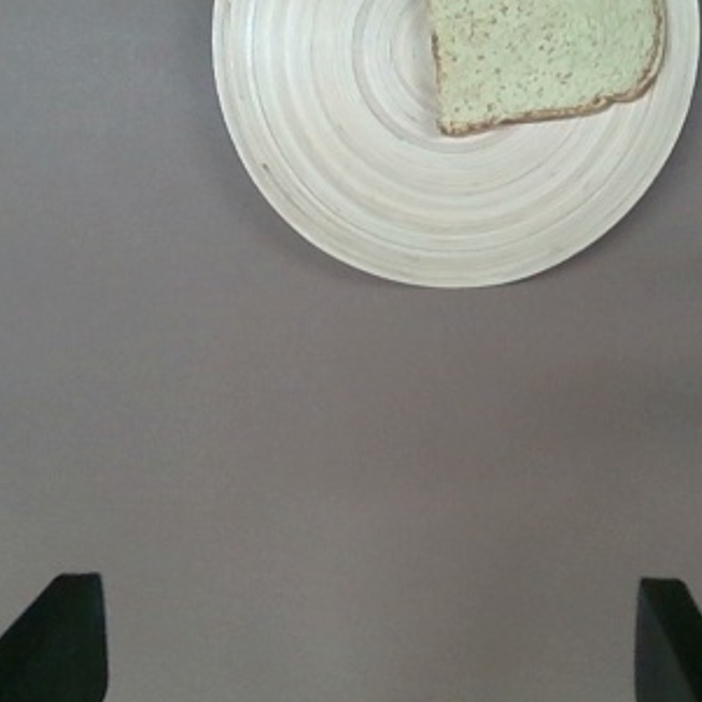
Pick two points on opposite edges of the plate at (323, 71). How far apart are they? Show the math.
Physical size ≈ 29.8 cm
Opposite edges: (213, 37), (698, 37)
Apparent size = 698 - 213 = 485 px
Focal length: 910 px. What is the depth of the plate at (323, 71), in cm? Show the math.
Depth = focal length * physical size / apparent size = 910 * 29.8 / 485 = 55.9 cm
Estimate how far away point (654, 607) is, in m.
0.141
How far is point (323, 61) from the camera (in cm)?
58.5
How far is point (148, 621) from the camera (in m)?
0.671
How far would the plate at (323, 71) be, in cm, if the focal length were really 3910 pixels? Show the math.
Depth = focal length * physical size / apparent size = 3910 * 29.8 / 485 = 240.2 cm
